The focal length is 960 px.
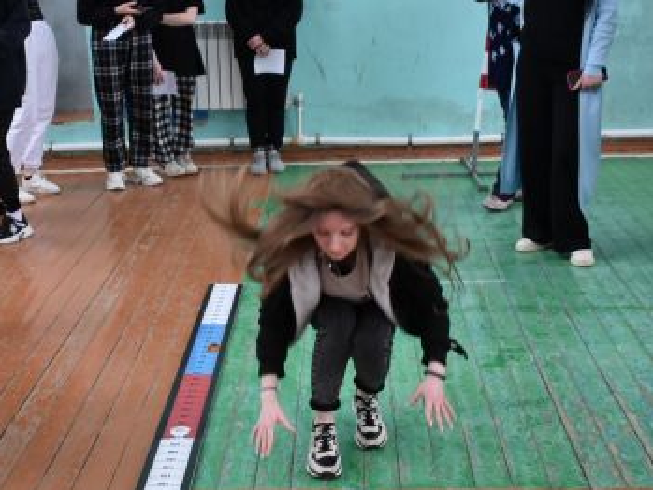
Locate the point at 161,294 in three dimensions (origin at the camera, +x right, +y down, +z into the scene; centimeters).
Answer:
(-77, 23, 442)

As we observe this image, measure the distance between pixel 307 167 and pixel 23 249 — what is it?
2461 millimetres

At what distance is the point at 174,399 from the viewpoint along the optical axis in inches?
134

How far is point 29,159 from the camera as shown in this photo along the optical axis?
609 cm

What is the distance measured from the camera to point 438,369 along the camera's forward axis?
2.49 metres

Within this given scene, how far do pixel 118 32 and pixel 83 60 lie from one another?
2.24 m

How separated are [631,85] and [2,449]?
5699 mm

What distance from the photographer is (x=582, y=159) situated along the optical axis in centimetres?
466

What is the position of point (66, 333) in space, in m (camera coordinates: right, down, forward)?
(-1.10, 0.38, 4.00)

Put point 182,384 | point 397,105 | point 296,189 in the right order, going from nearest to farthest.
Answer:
point 296,189, point 182,384, point 397,105

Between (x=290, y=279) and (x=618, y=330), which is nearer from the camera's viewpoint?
(x=290, y=279)

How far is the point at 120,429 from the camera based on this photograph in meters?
3.20

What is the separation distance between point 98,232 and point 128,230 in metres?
0.17

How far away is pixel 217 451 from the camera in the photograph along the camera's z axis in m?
3.04

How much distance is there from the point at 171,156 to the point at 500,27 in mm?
2414

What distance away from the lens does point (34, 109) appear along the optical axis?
602cm

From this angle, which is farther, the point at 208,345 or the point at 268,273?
the point at 208,345

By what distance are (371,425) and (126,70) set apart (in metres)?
3.77

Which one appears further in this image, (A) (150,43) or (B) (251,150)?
(B) (251,150)

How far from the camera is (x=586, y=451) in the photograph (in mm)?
3041

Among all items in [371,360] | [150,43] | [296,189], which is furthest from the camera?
[150,43]

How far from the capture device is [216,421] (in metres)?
3.24

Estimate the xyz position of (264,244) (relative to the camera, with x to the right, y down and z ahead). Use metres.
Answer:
(-0.16, 0.00, 2.46)
